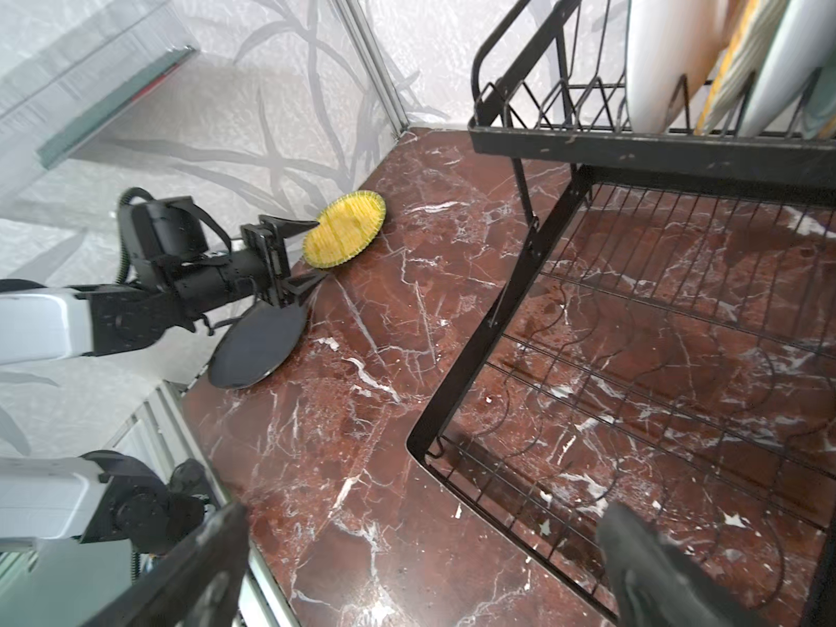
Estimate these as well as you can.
Is the white plate seen at (814, 20) beyond where the jaws end up after a 4 centimeters advance along their pointing direction? Format: JSON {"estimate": true}
Where does the white plate seen at (814, 20) sit laterally compared with the fingertips in cm? Roughly is fine. Format: JSON Count left as positive. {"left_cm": -13}
Using the camera on the wrist, should the hand be nudged up or down to point right at the white plate seen at (814, 20)? Format: JSON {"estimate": "up"}
